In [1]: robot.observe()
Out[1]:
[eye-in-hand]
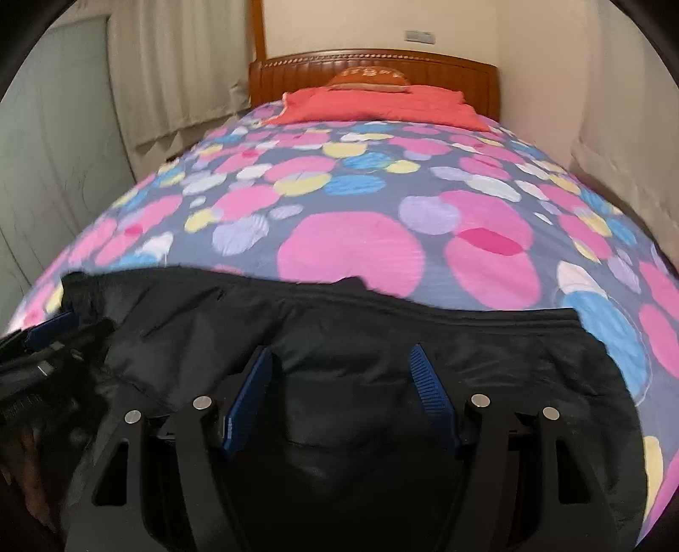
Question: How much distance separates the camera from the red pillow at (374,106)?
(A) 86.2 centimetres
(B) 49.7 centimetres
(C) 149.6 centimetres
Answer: (A)

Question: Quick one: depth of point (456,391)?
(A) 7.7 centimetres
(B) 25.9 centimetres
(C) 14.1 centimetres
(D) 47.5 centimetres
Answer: (A)

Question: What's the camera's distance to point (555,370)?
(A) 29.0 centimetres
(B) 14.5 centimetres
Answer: (B)

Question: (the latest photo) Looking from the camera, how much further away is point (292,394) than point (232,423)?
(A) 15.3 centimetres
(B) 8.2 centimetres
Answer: (B)

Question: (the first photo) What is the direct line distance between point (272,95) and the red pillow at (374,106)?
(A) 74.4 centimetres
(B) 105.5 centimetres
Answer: (A)

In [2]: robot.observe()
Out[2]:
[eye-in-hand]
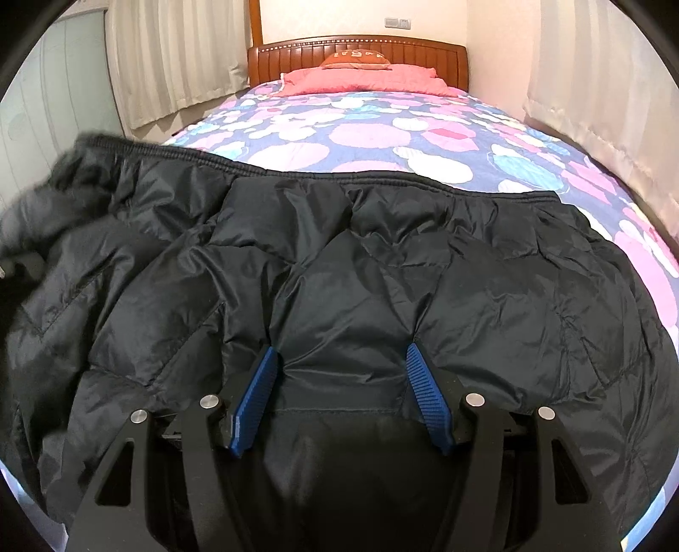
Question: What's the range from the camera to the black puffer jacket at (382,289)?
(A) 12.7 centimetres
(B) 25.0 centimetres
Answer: (A)

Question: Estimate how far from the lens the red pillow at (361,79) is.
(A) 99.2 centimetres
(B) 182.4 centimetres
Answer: (A)

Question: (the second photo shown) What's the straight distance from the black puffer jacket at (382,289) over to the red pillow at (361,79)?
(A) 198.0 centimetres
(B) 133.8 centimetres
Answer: (B)

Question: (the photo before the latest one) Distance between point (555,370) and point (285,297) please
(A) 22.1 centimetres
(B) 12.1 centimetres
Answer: (A)

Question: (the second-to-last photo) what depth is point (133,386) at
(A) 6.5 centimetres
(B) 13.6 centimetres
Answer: (B)

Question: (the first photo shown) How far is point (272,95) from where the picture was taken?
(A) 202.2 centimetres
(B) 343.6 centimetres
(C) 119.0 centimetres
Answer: (C)

